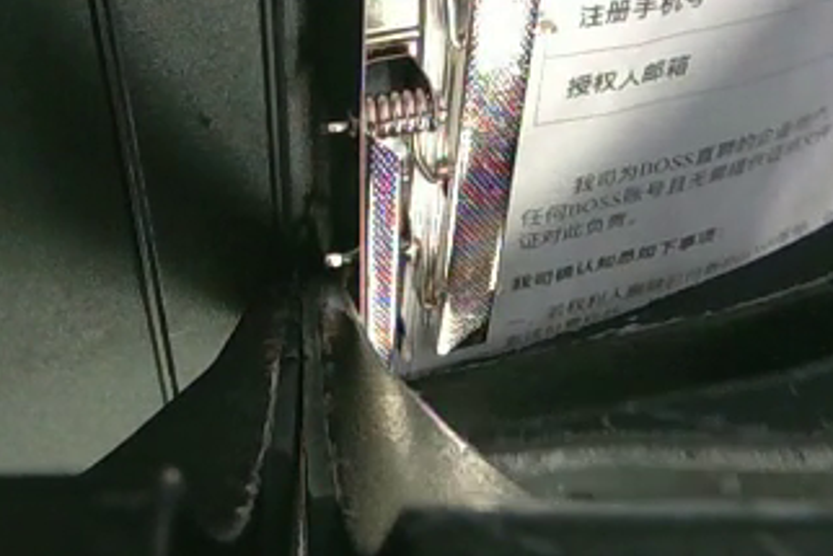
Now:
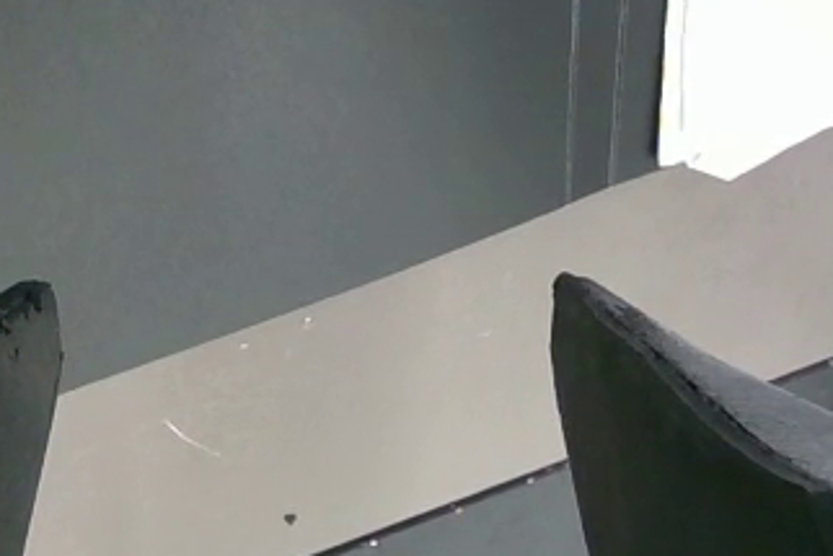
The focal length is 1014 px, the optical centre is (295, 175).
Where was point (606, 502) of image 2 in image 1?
on the gripper
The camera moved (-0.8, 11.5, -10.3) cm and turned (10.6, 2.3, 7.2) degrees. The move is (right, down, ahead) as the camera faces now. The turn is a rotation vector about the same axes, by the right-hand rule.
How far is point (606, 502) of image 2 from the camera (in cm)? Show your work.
Match in image 1: it moves with the camera, so can't triangulate
Depth ≈ 12.0 cm
